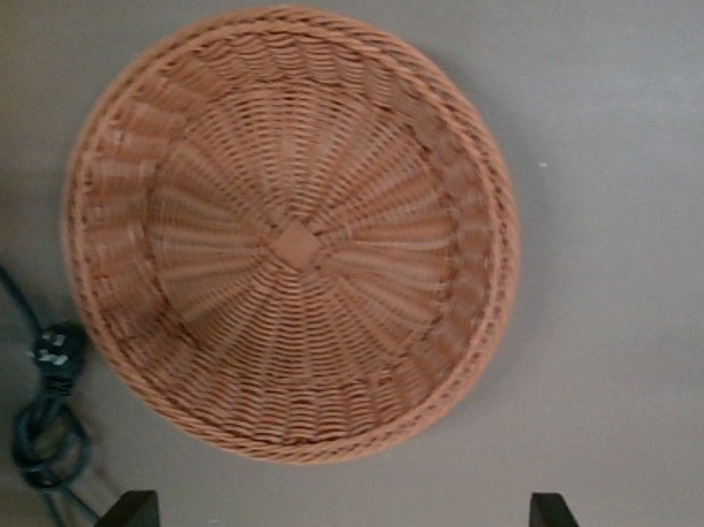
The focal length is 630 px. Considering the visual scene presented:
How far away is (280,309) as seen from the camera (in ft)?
1.499

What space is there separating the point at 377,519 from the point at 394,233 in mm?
238

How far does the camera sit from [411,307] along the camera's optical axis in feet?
1.449

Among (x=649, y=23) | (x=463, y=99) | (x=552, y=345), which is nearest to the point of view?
(x=463, y=99)

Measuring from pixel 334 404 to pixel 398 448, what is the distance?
0.238 ft

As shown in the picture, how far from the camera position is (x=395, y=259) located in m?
0.437

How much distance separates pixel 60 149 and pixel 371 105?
225 mm

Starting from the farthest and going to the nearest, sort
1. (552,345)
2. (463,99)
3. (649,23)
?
(552,345) → (649,23) → (463,99)

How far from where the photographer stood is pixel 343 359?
45.7 cm

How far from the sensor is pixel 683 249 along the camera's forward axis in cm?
42.1

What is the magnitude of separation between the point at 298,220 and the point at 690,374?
1.000 ft

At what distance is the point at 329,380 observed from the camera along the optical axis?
1.504ft

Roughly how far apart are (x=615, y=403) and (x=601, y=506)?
9.0 cm

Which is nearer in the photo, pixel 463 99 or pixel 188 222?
pixel 463 99

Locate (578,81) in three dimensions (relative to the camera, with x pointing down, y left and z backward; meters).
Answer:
(-0.119, -0.148, -0.407)

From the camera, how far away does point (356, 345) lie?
45.4cm

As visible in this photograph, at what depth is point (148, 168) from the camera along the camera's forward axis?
439 millimetres

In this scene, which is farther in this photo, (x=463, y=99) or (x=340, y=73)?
(x=340, y=73)

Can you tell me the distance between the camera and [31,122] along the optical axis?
46.2 cm

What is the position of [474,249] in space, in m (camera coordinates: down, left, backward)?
(-0.009, -0.080, -0.406)

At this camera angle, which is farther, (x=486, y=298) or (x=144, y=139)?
(x=144, y=139)

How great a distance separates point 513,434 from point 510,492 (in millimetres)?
51

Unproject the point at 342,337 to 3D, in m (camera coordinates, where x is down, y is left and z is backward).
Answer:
(0.054, 0.007, -0.455)
